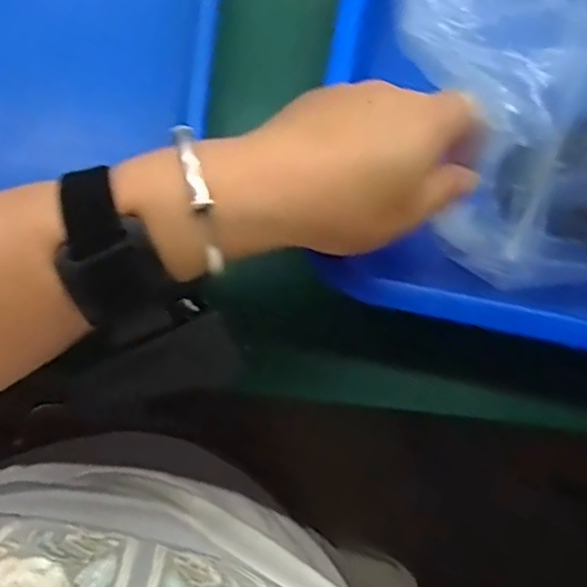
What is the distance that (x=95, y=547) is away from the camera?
0.875 ft

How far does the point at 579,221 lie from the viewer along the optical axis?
0.334 meters

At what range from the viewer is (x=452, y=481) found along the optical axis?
0.957 m

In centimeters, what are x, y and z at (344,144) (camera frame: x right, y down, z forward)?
(1.9, -5.6, 24.0)

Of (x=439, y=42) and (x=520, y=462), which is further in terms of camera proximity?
(x=520, y=462)

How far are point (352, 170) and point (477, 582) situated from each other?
808 mm

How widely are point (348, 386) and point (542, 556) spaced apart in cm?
65.0

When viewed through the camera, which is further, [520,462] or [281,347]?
[520,462]

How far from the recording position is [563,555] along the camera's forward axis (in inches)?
34.73

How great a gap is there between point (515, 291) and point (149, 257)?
20.7 centimetres

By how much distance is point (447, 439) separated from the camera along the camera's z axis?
967 millimetres

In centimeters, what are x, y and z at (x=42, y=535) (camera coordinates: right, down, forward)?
(-9.9, 9.4, 26.0)

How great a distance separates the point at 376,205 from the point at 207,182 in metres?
0.066

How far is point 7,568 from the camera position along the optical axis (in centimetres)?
23.7

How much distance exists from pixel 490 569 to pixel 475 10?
768 millimetres

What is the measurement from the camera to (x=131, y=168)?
0.235 metres

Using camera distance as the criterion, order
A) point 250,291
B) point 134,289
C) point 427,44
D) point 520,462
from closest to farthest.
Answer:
1. point 134,289
2. point 427,44
3. point 250,291
4. point 520,462

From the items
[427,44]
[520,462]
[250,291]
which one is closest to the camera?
[427,44]

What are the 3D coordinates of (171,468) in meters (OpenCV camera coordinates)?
(-0.086, 0.119, 0.460)

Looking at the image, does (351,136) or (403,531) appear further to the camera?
(403,531)

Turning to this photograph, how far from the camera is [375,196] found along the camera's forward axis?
0.247m

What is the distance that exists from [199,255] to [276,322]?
129 mm

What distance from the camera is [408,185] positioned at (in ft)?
0.828
